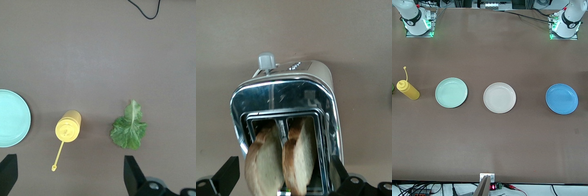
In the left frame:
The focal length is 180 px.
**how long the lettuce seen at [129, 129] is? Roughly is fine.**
16 cm

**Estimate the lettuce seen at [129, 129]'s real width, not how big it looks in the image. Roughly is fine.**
11 cm

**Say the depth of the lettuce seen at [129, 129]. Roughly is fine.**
61 cm

